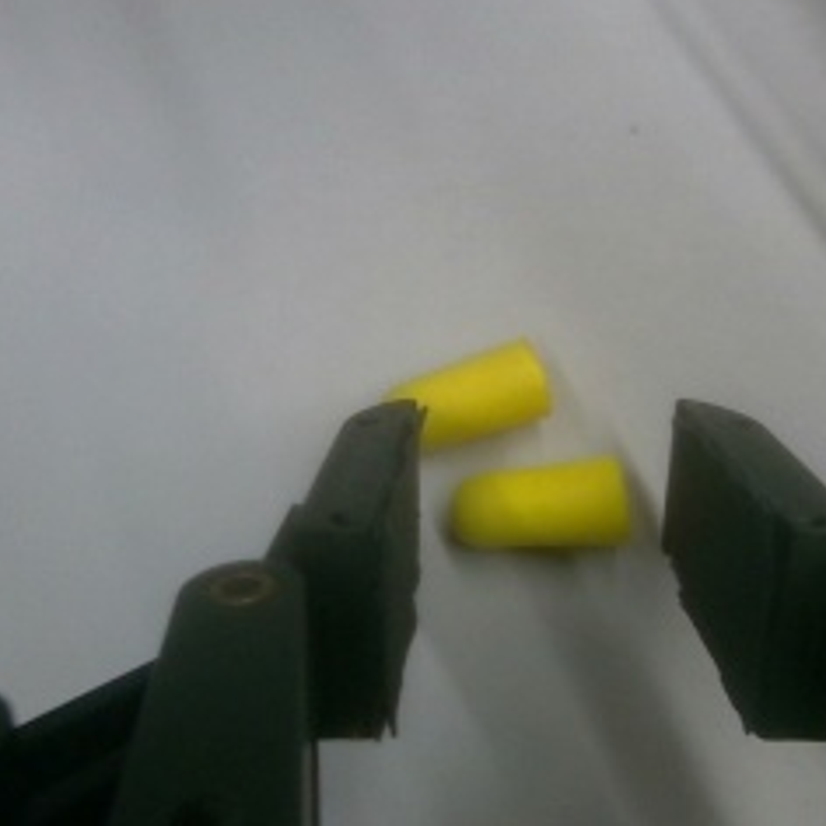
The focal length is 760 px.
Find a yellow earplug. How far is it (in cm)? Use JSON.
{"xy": [554, 505], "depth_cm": 10.9}
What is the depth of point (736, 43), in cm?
14.6
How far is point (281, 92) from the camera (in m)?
0.14
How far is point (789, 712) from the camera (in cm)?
7.2
